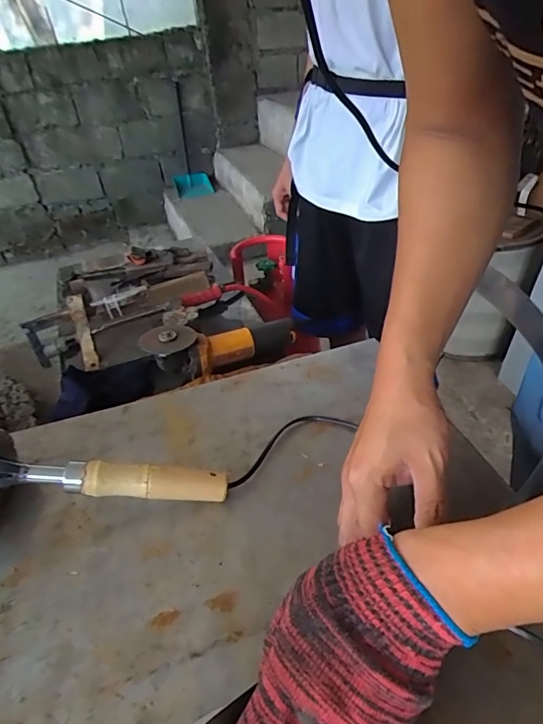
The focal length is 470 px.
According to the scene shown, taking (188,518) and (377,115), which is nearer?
(188,518)

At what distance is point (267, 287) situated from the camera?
1.342 m

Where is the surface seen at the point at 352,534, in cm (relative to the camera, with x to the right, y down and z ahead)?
(6.1, 13.1, 35.7)

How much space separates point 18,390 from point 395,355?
59.75 inches

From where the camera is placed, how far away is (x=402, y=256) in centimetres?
40.5

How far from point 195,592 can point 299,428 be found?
0.192m

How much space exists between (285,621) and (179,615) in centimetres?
12.1

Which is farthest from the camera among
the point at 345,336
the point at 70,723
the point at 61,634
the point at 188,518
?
the point at 345,336

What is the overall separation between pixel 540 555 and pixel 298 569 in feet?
0.667

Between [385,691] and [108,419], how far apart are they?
396 millimetres

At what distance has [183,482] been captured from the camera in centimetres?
40.9

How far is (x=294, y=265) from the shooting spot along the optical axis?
1.107 meters

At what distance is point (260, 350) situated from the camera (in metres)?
0.868

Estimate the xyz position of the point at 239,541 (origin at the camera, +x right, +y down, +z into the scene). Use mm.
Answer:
(-28, 154, 402)

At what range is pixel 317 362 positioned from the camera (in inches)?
23.19

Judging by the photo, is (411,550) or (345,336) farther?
(345,336)

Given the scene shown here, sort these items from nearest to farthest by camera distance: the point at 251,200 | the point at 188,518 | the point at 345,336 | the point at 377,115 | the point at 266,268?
the point at 188,518, the point at 377,115, the point at 345,336, the point at 266,268, the point at 251,200

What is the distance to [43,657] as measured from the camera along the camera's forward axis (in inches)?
13.26

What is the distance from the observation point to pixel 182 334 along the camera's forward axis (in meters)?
0.800

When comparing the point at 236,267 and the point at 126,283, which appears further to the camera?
the point at 236,267

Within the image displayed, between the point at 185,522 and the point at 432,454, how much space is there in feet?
0.742

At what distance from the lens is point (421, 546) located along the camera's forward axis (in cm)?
26.4

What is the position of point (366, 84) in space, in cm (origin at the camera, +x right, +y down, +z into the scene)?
(15.2, -44.4, 75.1)
